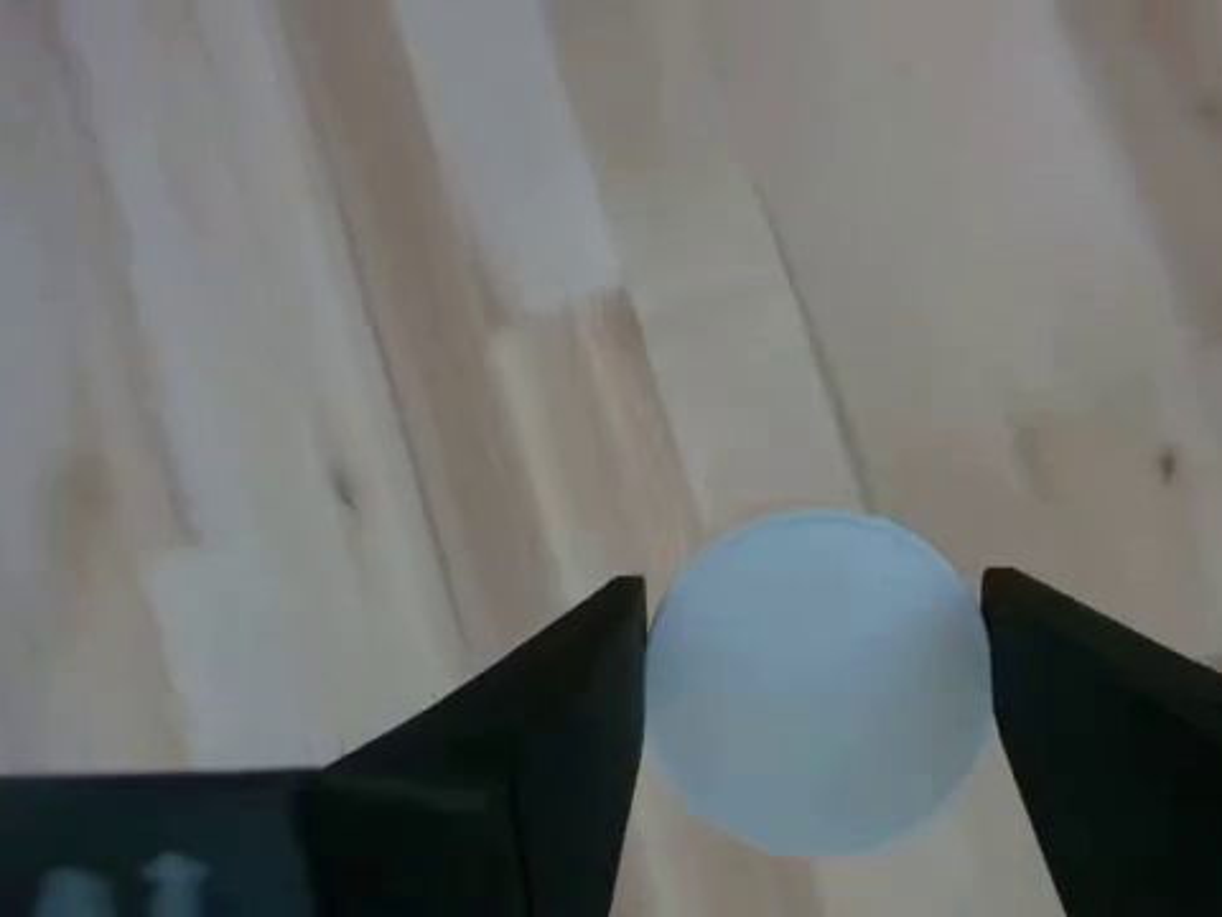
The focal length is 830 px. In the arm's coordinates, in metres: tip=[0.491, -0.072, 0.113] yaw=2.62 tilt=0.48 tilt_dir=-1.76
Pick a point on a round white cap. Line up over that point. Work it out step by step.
Round white cap: at (810, 681)
Where the gripper would land: (811, 611)
Error right in the image: about 0.000 m
Error up in the image: about -0.008 m
Image right, in the arm's axes = (cos(yaw), sin(yaw)) = (cos(2.62), sin(2.62)) = (-0.867, 0.498)
Image up, in the arm's axes = (-sin(yaw), cos(yaw)) = (-0.498, -0.867)
Move = error right * image right + error up * image up = 0.000 * (-0.867, 0.498) + (-0.008) * (-0.498, -0.867) = (0.004, 0.007) m
Target = tip + move = (0.491, -0.072) + (0.004, 0.007) = (0.495, -0.065) m
Distance to move = sqrt(0.004^2 + 0.007^2) = 0.008 m
Already lined up (within 0.02 m)? 0.008 < 0.02, so yes
